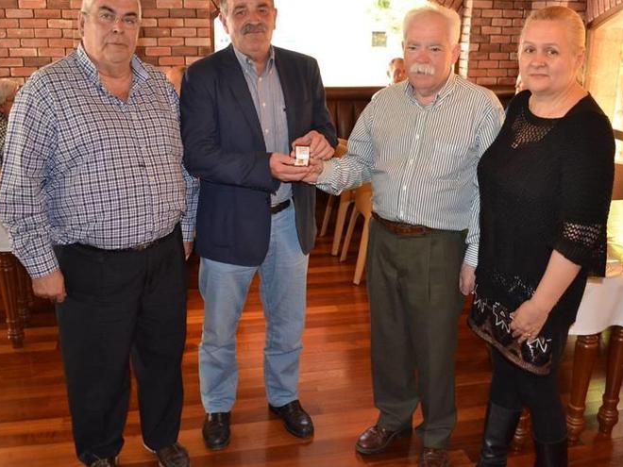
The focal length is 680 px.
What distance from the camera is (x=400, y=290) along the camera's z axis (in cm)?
239

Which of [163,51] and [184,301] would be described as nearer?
[184,301]

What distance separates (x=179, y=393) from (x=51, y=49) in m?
4.24

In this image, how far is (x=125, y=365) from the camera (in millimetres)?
2314

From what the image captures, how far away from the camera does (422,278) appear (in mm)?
2300

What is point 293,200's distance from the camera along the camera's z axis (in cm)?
253

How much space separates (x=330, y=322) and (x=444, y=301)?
1603mm

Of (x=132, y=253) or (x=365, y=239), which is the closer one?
(x=132, y=253)

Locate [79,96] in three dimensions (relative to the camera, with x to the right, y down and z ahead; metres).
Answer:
(-0.67, -0.40, 2.00)

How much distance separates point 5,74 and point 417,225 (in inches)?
189

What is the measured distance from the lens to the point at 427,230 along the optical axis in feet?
7.41

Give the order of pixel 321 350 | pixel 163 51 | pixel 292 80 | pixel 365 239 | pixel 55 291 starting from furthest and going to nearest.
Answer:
pixel 163 51 > pixel 365 239 > pixel 321 350 > pixel 292 80 > pixel 55 291

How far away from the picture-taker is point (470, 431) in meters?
2.80

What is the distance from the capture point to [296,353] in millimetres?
2800

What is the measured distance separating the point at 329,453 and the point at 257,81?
4.72 feet

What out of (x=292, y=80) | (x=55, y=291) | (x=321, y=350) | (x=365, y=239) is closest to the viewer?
(x=55, y=291)

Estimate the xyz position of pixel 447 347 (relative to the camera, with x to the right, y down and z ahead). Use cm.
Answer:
(48, 40, 239)

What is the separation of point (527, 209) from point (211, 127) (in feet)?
3.51

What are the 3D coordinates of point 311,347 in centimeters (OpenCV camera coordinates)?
(0, 59, 355)

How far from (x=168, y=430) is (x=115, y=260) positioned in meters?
0.77

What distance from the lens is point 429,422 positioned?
2497 millimetres

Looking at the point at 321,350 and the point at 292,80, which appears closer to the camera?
the point at 292,80

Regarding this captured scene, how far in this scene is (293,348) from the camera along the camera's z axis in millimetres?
2779
